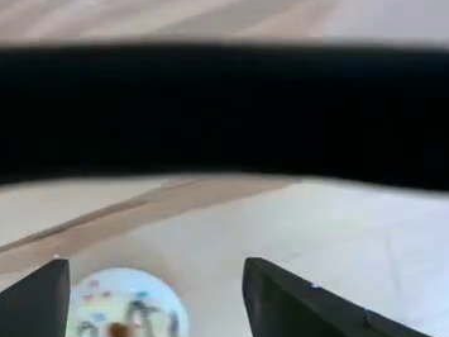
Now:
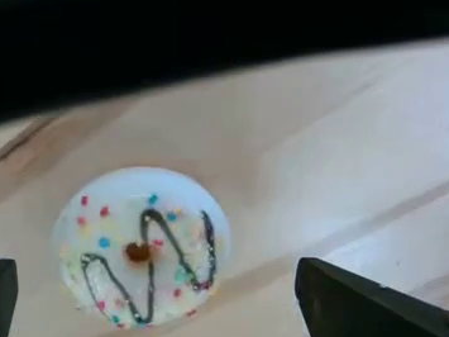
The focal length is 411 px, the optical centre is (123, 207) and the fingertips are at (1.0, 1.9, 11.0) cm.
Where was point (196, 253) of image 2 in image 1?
out of view
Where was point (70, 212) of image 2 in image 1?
[80, 288]
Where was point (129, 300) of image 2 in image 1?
out of view
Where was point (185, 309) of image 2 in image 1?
out of view
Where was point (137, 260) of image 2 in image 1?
out of view
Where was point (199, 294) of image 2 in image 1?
out of view
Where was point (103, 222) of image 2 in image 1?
[102, 302]
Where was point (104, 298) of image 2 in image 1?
out of view
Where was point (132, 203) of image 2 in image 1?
[127, 293]
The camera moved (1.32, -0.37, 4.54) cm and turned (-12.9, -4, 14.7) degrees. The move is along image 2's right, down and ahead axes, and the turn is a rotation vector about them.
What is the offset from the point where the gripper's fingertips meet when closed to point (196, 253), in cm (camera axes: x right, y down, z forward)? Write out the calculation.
Match in image 1: out of view, so can't triangulate
Depth by eye ≈ 11.4 cm
Right of the camera = (x - centre x) × depth / focal length = (196 - 123) × 11.4 / 411 = 2.0 cm
Down from the camera = (y - centre y) × depth / focal length = (253 - 207) × 11.4 / 411 = 1.3 cm
Offset = (right, down, depth) - fingertips = (2.0, 1.3, 11.4) - (1.0, 1.9, 11.0) = (1.0, -0.6, 0.4) cm
Between the fingers? maybe
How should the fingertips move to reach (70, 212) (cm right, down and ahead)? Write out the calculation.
Match in image 1: (80, 288)
Lens distortion: small
Without the rotation = (80, 288) rotated by (12.9, 4, -14.7) degrees = (119, 200)
Disparity in x = 119 - 70 = 49 px
Pixels from centre = 119 - 123 = -4 px
Depth = (focal length × move right - pixels from centre × move ahead) / disparity = (411 × 1.32 - (-4) × 4.54) / 49 = (542.52 - (-18.16)) / 49 = 560.68 / 49 = 11.4 cm
Right of the camera = (x - centre x) × depth / focal length = (70 - 123) × 11.4 / 411 = -1.5 cm
Down from the camera = (y - centre y) × depth / focal length = (212 - 207) × 11.4 / 411 = 0.1 cm
Offset = (right, down, depth) - fingertips = (-1.5, 0.1, 11.4) - (1.0, 1.9, 11.0) = (-2.5, -1.8, 0.4) cm
Between the fingers? maybe
